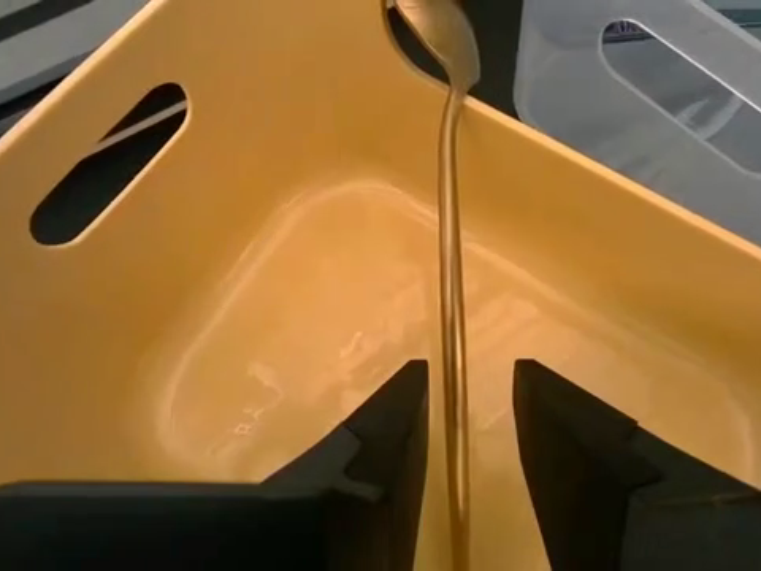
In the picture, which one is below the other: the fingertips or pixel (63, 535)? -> pixel (63, 535)
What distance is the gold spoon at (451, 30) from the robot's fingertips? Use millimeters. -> about 86 millimeters
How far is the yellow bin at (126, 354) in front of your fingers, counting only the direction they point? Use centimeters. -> about 2.8 centimeters
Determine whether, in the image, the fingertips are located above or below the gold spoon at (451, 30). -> below
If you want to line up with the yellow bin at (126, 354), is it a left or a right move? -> left
